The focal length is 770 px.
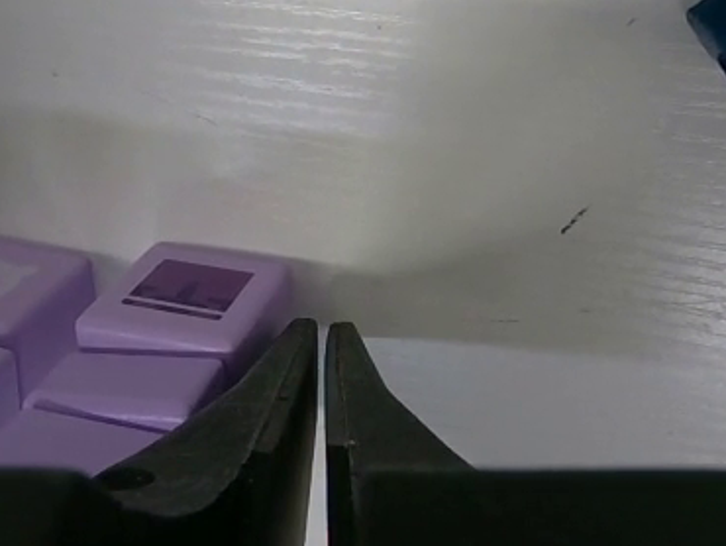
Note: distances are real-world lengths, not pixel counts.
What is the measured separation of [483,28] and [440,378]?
0.070m

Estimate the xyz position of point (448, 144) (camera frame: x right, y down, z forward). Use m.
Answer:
(0.015, -0.022, 0.133)

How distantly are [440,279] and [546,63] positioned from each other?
4.4 centimetres

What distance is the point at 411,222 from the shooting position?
0.465 feet

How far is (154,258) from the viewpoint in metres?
0.151

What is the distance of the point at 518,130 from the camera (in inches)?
5.08

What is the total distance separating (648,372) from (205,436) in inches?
3.58

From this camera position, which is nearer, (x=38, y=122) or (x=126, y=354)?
(x=126, y=354)

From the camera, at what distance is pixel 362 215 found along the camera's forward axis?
0.143 metres

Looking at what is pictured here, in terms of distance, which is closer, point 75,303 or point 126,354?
point 126,354

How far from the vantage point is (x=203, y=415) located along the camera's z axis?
0.096 meters

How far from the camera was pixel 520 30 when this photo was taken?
121mm

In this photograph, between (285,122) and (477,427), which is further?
(477,427)

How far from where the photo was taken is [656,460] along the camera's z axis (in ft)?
0.507

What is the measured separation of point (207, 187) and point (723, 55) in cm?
9.3

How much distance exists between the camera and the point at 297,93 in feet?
0.442

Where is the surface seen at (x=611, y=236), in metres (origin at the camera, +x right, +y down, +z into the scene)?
(0.043, -0.006, 0.134)

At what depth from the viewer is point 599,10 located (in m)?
0.117

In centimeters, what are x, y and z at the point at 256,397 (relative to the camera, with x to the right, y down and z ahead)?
(-1.4, 1.6, 10.2)

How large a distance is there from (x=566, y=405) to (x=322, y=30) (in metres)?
0.085

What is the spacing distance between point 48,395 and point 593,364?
0.097 m
